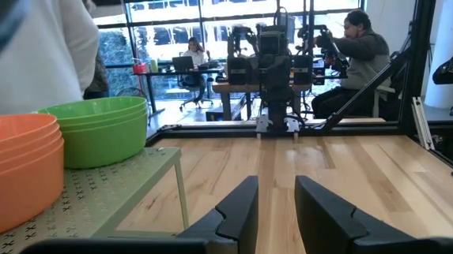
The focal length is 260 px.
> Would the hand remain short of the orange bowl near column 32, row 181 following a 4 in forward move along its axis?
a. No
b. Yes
a. No
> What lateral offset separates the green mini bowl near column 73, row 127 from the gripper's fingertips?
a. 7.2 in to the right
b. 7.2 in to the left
b. 7.2 in to the left
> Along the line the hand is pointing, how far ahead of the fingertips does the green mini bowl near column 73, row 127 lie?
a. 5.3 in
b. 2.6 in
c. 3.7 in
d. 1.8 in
a. 5.3 in
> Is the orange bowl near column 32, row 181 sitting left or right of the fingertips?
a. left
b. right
a. left
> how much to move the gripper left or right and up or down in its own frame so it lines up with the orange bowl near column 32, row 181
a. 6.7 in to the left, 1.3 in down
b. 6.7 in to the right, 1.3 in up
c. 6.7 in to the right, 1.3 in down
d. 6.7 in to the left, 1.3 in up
a. 6.7 in to the left, 1.3 in down
